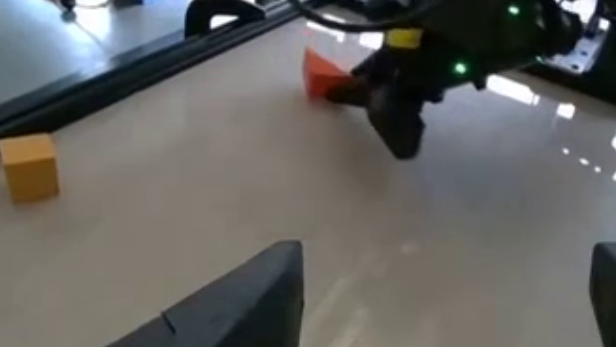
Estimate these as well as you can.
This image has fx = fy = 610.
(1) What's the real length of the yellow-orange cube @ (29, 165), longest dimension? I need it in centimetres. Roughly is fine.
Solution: 4 centimetres or so.
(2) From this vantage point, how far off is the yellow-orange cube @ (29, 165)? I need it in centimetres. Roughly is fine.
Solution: Its depth is about 38 centimetres.
